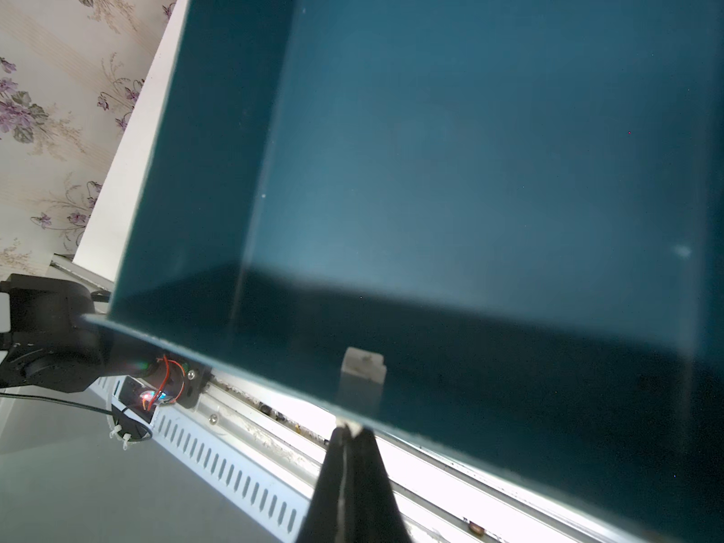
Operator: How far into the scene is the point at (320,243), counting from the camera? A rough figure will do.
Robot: 14 cm
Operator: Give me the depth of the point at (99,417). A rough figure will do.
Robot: 37 cm
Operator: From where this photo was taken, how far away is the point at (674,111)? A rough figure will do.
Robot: 11 cm
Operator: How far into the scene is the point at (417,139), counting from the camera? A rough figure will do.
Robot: 13 cm
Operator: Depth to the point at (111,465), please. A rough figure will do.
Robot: 35 cm
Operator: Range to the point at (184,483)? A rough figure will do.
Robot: 31 cm
